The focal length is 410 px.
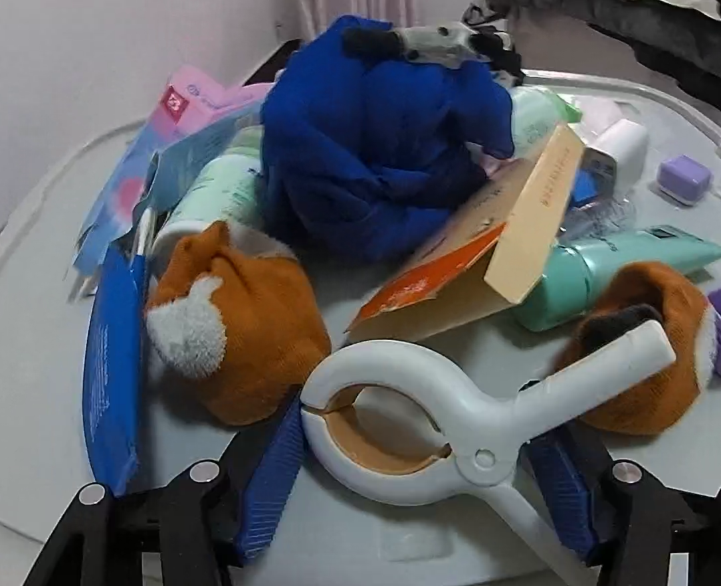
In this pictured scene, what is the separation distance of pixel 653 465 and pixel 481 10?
1.49 metres

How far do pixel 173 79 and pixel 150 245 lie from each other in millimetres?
195

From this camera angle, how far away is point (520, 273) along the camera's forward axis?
9.0 cm

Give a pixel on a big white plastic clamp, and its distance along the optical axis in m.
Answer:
[455,414], 0.084 m

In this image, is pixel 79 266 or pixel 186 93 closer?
pixel 79 266

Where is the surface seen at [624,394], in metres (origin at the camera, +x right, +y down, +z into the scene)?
(0.071, 0.028, 0.094)

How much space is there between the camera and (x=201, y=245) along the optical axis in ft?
0.39

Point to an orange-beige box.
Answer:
(502, 240)

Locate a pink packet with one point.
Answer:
[188, 106]

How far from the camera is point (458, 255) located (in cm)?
10.3

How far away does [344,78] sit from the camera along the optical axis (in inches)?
4.68

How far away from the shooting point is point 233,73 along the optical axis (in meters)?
1.21

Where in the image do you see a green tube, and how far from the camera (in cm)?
(609, 267), 12.5 cm

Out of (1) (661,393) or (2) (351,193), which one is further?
(2) (351,193)

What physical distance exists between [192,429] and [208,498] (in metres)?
0.06

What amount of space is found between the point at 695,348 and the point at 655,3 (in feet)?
1.88

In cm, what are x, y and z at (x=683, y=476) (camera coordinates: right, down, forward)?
(9.9, 5.9, 8.9)

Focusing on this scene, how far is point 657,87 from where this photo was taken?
0.50 meters

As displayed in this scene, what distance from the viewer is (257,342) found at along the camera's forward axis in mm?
110

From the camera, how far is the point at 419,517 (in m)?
0.10

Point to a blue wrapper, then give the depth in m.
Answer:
(111, 367), 0.095 m

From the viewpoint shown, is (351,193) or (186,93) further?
(186,93)
